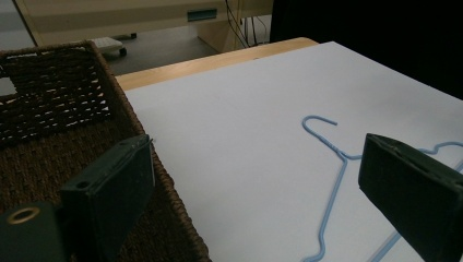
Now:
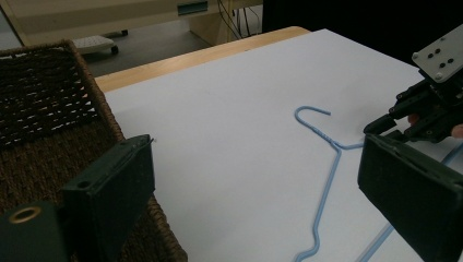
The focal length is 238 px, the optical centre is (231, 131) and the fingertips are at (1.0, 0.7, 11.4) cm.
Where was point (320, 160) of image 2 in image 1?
[326, 168]
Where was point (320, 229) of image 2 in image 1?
[326, 235]
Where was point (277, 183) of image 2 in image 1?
[284, 189]
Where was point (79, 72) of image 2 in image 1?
[98, 72]
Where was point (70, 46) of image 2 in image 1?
[92, 46]
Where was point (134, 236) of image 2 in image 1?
[145, 233]
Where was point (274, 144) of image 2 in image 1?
[282, 151]
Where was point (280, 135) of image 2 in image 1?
[287, 143]
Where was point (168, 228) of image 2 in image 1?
[190, 222]
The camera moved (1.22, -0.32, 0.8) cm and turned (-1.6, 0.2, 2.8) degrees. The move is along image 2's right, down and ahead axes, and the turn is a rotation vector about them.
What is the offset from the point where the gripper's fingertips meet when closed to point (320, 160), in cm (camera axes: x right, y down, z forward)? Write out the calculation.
Same point in image 1: (326, 168)
Lens distortion: small
With the camera's turn undone = (326, 168) rotated by (1.6, -0.2, -2.8) degrees = (326, 157)
Disparity in x = 326 - 320 = 6 px, too small to triangulate
Depth by eye ≈ 31.6 cm
Right of the camera = (x - centre x) × depth / focal length = (320 - 231) × 31.6 / 238 = 11.8 cm
Down from the camera = (y - centre y) × depth / focal length = (160 - 131) × 31.6 / 238 = 3.9 cm
From the fingertips = (right, down, depth) - fingertips = (11.8, 3.9, 31.6) - (1.0, 0.7, 11.4) = (10.8, 3.2, 20.2) cm
Between the fingers? no
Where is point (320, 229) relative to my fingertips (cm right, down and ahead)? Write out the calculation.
Same point in image 1: (326, 235)
Lens distortion: small
With the camera's turn undone = (326, 235) rotated by (1.6, -0.2, -2.8) degrees = (329, 222)
Disparity in x = 329 - 320 = 9 px, too small to triangulate
Depth by eye ≈ 24.8 cm
Right of the camera ≈ 9.3 cm
Down from the camera ≈ 10.4 cm
From the fingertips = (right, down, depth) - fingertips = (9.3, 10.4, 24.8) - (1.0, 0.7, 11.4) = (8.3, 9.7, 13.4) cm
Between the fingers? no
